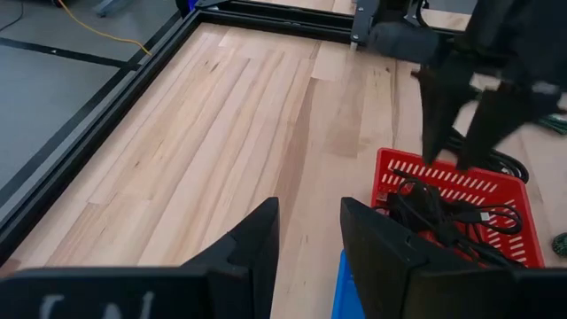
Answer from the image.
Input: nearer the camera? the spot at pixel (22, 226) or the spot at pixel (407, 18)
1. the spot at pixel (407, 18) 2. the spot at pixel (22, 226)
Output: 2.
Input: What's the depth of the spot at pixel (427, 45) in this frame?
1. 126 mm 2. 281 mm 3. 85 mm 4. 188 mm
Output: 4.
Input: Is the spot at pixel (156, 283) in front of the spot at pixel (128, 121), as seen from the camera?
1. Yes 2. No
Output: 1.
Input: Can you tell how far the spot at pixel (54, 50) is from the camera?
1. 1958 mm 2. 6726 mm 3. 3629 mm
Output: 1.
